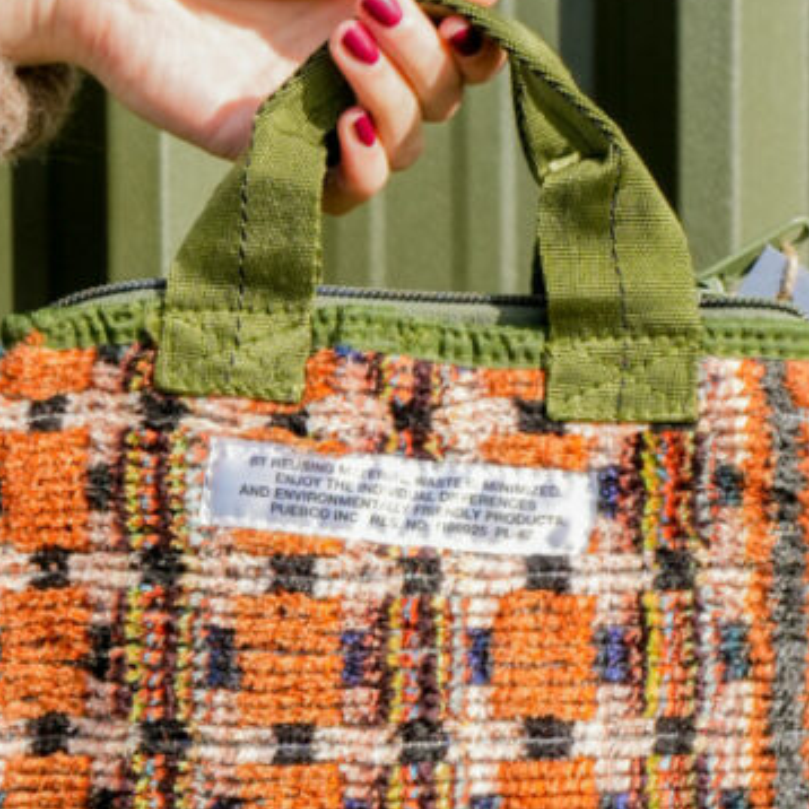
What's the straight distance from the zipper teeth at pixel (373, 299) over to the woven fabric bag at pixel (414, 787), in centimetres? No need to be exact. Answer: 14
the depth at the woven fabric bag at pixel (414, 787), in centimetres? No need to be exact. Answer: 64
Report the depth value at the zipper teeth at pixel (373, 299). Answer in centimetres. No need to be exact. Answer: 65
